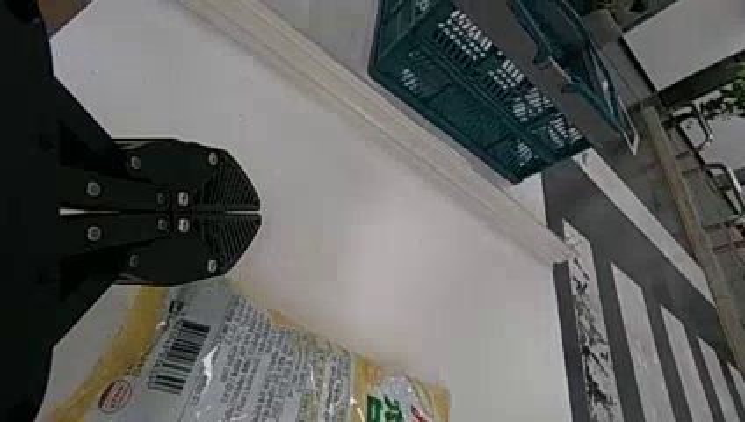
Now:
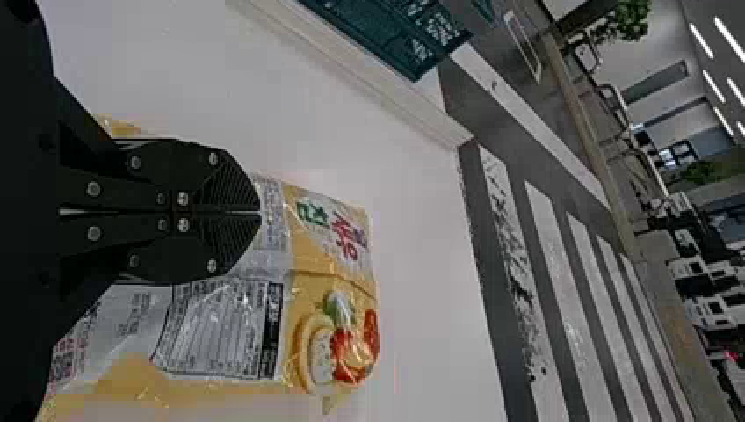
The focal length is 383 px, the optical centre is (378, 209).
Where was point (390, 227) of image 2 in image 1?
[474, 378]
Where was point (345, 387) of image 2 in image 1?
out of view
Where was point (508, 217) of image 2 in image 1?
[590, 303]
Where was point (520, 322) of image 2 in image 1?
out of view
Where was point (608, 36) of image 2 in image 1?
[722, 111]
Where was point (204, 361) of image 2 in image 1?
out of view
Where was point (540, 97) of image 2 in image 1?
[634, 169]
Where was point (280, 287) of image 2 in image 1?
out of view
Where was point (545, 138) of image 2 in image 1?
[639, 216]
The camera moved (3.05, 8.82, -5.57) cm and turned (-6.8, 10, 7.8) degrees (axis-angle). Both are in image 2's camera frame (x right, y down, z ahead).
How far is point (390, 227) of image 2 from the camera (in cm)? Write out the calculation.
Same point in image 1: (474, 378)
Lens distortion: small
With the camera's turn undone = (474, 378) rotated by (6.8, -10, -7.8) degrees = (420, 313)
Shift in y = 313 - 227 = 86 px
Pixels from centre = 313 - 209 = 104 px
Depth = (focal length * move down - pixels from centre * move ahead) / shift = (383 * 8.82 - 104 * (-5.57)) / 86 = (3378.06 - (-579.28)) / 86 = 3957.34 / 86 = 46.0 cm
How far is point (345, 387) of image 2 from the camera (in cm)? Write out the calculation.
Same point in image 1: out of view, so can't triangulate
Estimated depth ~ 23.2 cm
